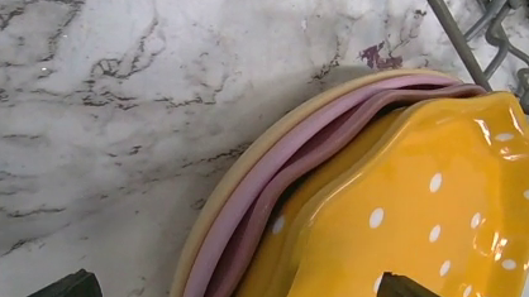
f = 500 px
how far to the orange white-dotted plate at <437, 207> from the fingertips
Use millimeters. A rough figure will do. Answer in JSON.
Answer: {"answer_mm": 102}
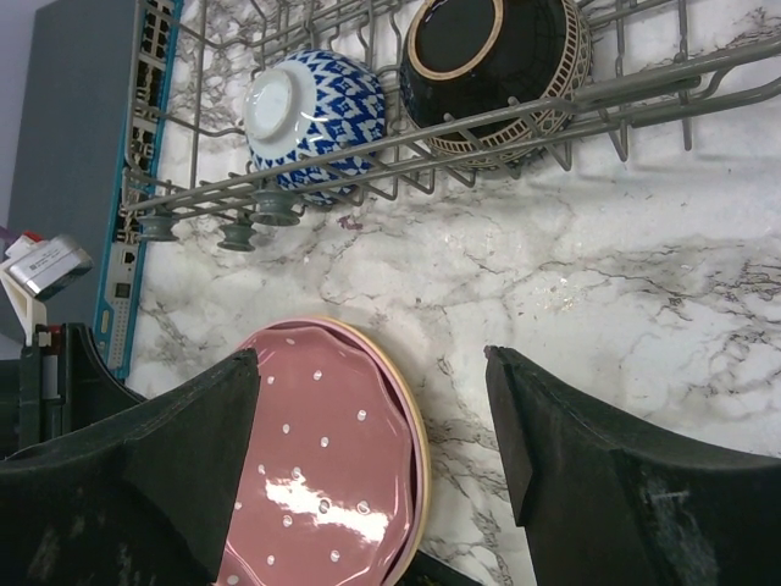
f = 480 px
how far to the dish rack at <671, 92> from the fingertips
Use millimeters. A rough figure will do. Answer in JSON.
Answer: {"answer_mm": 143}
